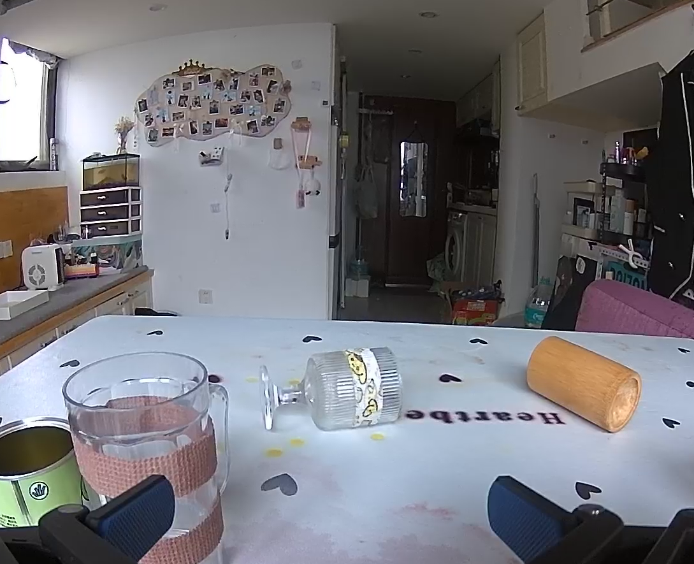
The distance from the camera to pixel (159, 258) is 2.77 m.
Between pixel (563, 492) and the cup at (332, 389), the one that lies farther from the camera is the cup at (332, 389).
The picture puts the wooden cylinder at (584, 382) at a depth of 0.45 m.
